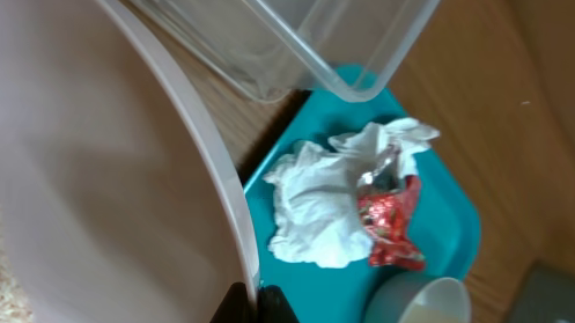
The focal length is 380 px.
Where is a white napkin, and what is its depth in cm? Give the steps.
Location: (322, 236)
Opposite edges: (289, 262), (371, 123)
Size in the image = √((371 - 289)² + (262 - 123)²) = 161 px
True size ≈ 12.8 cm
Distance from the camera = focal length · true size / size in the image = 380 · 12.8 / 161 = 30.2 cm
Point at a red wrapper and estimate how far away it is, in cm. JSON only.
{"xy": [384, 207], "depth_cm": 28.9}
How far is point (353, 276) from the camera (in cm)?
35.7
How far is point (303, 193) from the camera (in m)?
0.30
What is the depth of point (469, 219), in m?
0.42
